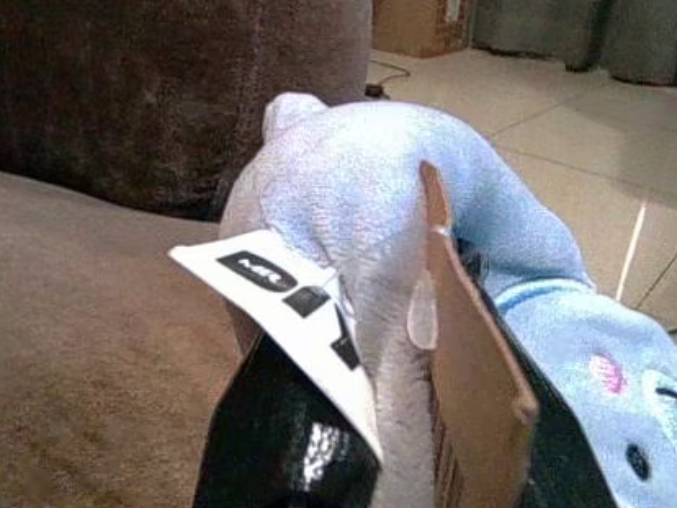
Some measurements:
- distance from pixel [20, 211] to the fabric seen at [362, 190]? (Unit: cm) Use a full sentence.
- The 3D distance between pixel [20, 211] and the fabric seen at [362, 190] comes to 31.2cm.
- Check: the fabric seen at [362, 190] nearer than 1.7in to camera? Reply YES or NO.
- NO
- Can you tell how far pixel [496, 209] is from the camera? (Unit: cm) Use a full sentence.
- The depth of pixel [496, 209] is 12.4cm.
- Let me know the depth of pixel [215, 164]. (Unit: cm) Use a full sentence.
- From the viewpoint of this photo, pixel [215, 164] is 37.2cm away.
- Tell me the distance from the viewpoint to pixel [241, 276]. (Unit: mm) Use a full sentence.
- In camera coordinates, pixel [241, 276] has a depth of 82mm.
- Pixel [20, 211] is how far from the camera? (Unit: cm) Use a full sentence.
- Pixel [20, 211] has a depth from the camera of 35.6cm.
